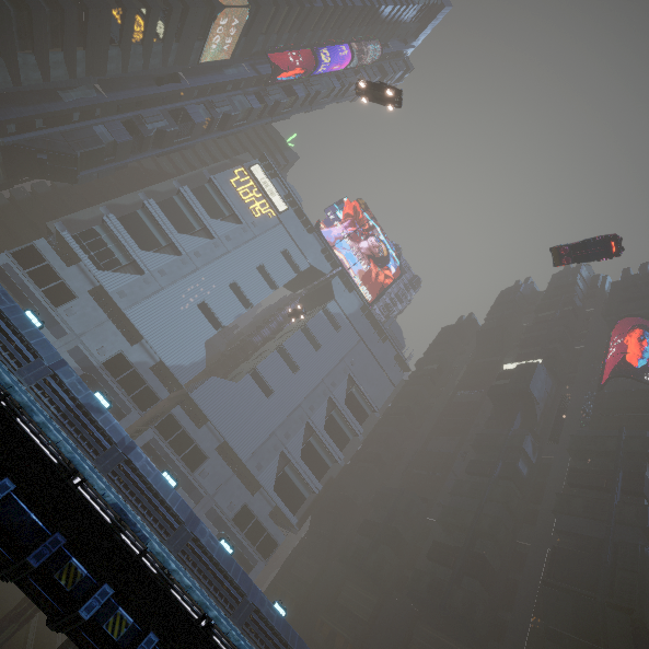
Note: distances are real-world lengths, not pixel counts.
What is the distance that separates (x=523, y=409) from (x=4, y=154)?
237 ft

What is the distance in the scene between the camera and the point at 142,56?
42198mm

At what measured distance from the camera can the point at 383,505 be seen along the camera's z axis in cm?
4992

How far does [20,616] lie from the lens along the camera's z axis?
26.2m

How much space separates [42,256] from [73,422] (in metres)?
32.7

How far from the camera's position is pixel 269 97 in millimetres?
60420

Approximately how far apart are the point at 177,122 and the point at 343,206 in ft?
112

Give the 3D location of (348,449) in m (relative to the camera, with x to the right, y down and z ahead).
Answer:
(4.12, 22.02, 62.49)

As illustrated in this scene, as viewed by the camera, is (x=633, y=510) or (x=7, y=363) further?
(x=633, y=510)

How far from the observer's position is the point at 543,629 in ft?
103

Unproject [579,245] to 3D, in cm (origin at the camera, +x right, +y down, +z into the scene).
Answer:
(1950, -606, 2718)

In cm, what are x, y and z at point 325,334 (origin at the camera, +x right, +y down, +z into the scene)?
(7, 170, 6169)

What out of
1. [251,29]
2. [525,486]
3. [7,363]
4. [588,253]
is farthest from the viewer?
[251,29]

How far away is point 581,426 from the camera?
46.4m

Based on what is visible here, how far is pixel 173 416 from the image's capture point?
44706 mm

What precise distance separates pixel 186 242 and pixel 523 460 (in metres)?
54.1

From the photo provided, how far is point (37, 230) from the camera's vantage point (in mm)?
53769

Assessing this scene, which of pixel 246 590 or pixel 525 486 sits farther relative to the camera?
pixel 525 486

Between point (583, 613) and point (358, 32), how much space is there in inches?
3680

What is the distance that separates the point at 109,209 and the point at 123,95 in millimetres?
14690

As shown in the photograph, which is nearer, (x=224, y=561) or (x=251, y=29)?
(x=224, y=561)

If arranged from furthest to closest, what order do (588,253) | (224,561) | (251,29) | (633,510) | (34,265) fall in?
(251,29), (34,265), (633,510), (588,253), (224,561)

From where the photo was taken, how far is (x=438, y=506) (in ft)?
161
